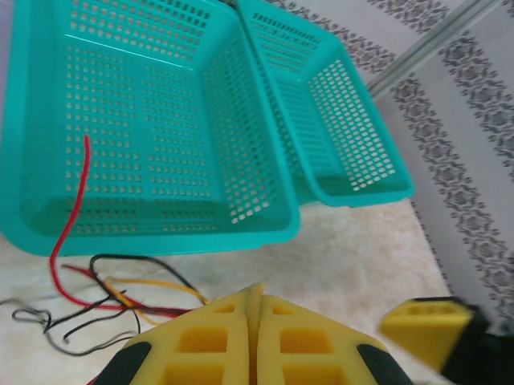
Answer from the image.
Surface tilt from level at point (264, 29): 76°
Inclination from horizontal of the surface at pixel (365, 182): 77°
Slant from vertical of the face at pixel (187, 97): 88°
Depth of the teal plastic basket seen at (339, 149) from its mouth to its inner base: 10.9 centimetres
